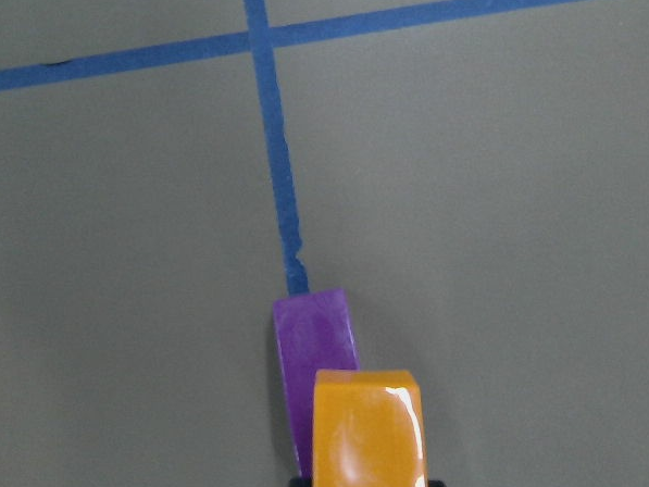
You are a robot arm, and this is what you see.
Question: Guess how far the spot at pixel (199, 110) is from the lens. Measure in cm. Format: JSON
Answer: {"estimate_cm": 23.3}

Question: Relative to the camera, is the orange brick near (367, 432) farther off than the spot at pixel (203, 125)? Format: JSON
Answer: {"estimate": false}

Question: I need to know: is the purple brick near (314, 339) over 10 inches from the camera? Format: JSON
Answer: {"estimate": false}

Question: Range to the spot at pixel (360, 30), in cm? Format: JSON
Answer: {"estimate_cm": 23.5}

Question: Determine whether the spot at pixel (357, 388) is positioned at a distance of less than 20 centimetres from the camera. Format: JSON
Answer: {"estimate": true}

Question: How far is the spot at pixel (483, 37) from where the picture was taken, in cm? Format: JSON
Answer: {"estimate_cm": 23.5}

